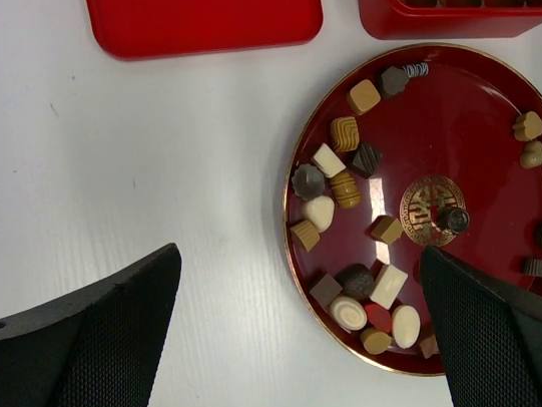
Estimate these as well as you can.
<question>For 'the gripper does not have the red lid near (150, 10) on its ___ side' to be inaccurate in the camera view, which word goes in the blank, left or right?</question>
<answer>left</answer>
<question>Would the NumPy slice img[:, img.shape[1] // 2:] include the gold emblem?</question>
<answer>yes</answer>
